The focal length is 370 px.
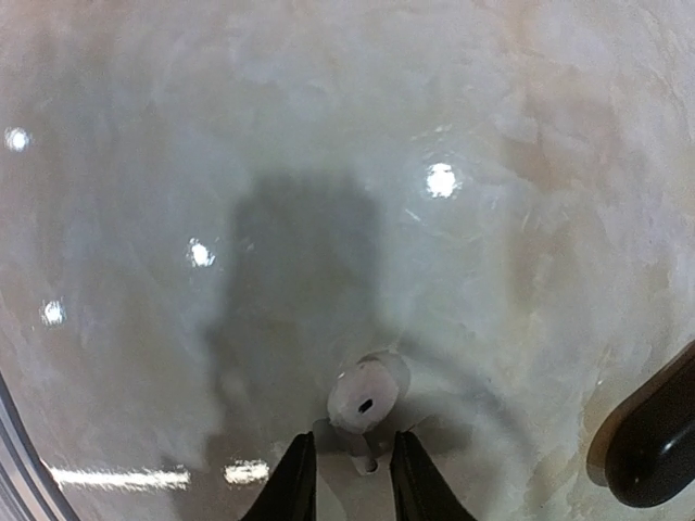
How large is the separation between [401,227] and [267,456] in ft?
0.25

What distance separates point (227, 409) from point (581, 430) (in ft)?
0.35

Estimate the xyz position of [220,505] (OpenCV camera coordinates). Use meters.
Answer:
(-0.044, 0.085, 0.103)

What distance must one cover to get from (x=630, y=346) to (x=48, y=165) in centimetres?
19.7

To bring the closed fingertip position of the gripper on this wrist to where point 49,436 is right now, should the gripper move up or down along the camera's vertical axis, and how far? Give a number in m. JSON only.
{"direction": "down", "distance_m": 0.022}

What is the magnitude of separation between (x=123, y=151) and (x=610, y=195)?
0.14 metres

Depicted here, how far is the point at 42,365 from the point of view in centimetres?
10.4

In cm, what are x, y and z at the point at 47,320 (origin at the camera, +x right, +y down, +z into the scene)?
(-10.9, 2.2, 10.1)

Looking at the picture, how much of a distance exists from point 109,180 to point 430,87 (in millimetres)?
95

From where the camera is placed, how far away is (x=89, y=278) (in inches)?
3.85

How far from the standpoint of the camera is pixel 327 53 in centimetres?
8.6

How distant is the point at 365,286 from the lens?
9.1 cm

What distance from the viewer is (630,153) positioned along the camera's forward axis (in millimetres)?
82

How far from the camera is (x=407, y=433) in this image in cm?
8.8

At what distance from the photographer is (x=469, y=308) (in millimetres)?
90

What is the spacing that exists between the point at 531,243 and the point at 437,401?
48 millimetres

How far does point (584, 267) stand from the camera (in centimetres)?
8.6

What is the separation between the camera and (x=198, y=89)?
8.9 centimetres

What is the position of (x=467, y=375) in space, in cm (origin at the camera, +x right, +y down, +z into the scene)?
(3.1, 3.1, 9.2)

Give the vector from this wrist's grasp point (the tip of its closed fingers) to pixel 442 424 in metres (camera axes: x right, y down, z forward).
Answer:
(0.025, -0.007, 0.001)

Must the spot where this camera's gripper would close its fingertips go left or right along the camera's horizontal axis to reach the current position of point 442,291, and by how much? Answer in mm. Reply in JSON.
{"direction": "right", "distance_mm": 22}

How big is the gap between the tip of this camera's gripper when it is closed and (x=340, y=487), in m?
0.02
